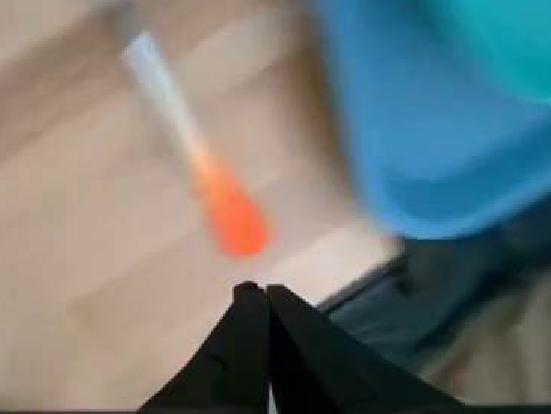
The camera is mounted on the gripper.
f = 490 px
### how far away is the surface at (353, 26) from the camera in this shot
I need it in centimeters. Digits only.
19.0

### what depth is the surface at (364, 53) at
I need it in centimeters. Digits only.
20.3

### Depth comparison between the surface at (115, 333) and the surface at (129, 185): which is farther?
surface at (115, 333)

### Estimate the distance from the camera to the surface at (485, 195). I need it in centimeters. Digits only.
27.4

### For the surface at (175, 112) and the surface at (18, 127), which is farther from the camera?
surface at (175, 112)

